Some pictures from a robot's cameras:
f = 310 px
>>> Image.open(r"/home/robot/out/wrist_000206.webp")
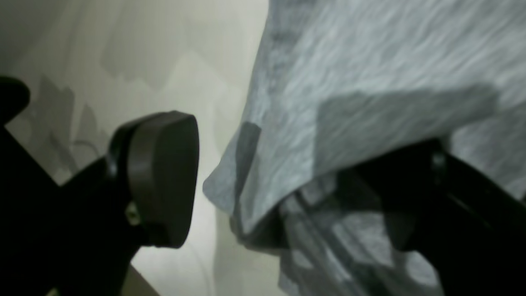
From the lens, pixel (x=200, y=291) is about 10 inches away.
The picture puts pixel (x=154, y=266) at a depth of 12 inches.
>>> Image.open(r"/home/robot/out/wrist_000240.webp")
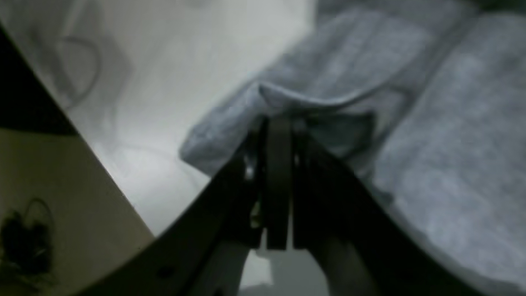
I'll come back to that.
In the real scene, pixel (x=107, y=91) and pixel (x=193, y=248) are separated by 10 inches, point to point.
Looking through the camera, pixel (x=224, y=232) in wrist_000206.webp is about 10 inches away.
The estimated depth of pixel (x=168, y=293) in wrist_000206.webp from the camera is 11 inches.
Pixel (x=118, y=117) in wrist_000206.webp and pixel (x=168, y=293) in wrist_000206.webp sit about 7 inches from each other.
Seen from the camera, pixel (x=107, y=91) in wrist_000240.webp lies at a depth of 11 inches.
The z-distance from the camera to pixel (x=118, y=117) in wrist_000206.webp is 12 inches.
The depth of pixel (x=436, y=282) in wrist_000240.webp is 2 inches.
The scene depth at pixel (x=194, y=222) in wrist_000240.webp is 3 inches.
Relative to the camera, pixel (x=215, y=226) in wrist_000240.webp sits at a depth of 3 inches.
